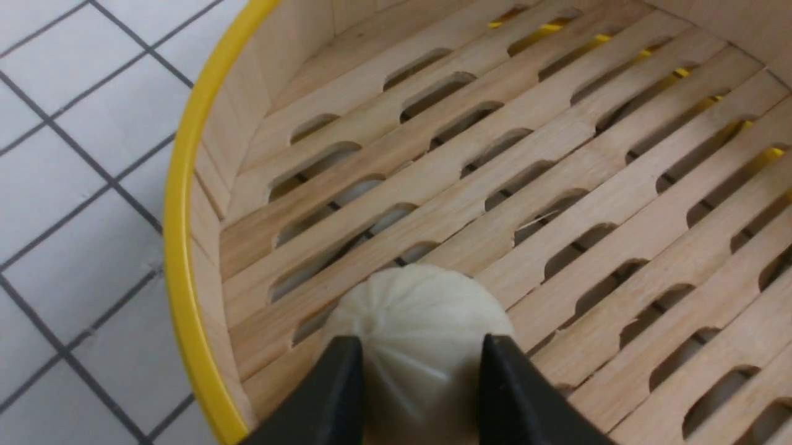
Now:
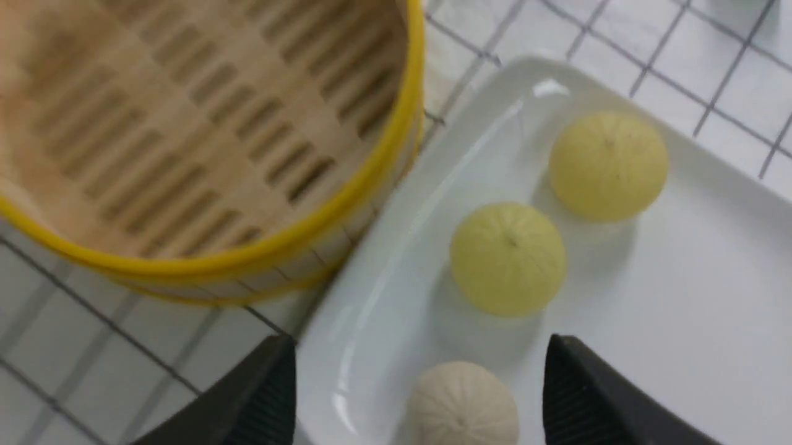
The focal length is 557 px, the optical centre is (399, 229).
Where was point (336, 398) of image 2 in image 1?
out of view
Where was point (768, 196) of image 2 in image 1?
out of view
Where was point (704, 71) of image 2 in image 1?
out of view
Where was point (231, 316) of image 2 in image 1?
out of view
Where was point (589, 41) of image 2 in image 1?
out of view
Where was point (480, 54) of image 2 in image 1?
out of view
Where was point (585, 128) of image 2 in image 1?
out of view
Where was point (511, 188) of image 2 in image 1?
out of view
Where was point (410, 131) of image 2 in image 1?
out of view
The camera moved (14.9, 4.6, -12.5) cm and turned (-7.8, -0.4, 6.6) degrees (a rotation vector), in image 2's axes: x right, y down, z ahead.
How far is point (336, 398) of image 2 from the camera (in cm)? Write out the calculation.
In image 1: out of view, so can't triangulate
Estimated depth: about 26.9 cm
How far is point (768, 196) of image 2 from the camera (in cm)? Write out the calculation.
In image 1: out of view, so can't triangulate
Estimated depth: about 29.0 cm
